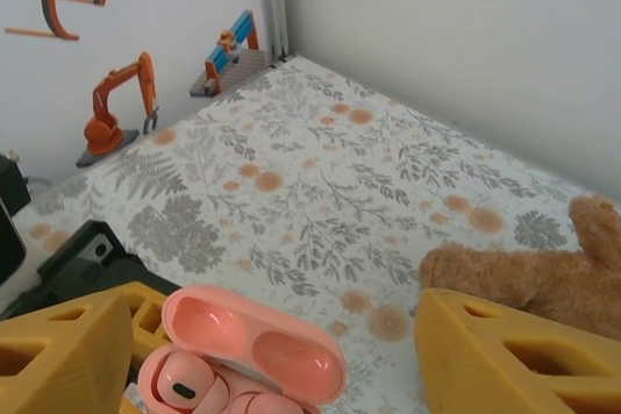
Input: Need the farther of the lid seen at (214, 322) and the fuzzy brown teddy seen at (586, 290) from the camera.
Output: The fuzzy brown teddy.
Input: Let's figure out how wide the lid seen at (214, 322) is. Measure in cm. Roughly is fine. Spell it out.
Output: Two centimetres.
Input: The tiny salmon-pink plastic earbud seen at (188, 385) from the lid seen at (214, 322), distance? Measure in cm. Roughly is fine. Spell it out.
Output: Two centimetres.
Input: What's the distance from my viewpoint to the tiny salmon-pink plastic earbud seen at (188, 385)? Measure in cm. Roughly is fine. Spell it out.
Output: Thirteen centimetres.
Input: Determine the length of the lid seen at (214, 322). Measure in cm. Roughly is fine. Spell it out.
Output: Six centimetres.
